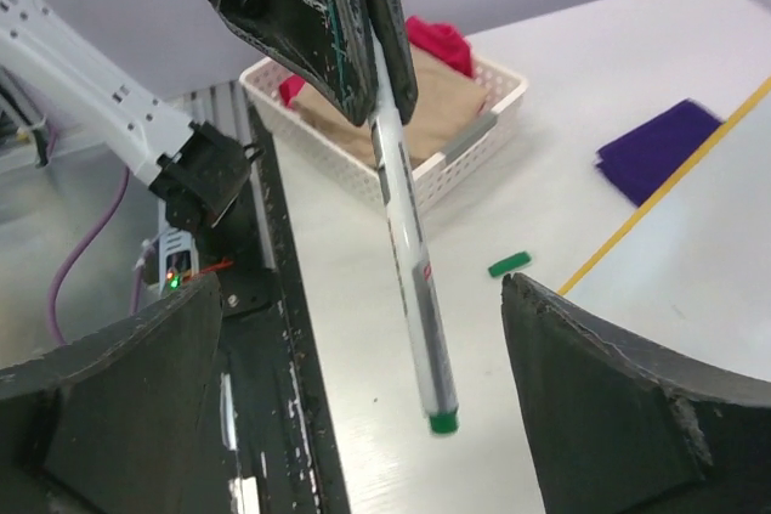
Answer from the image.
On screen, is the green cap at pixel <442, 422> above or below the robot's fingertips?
Below

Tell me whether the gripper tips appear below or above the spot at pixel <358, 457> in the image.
Above

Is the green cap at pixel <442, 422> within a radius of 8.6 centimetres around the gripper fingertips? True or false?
True

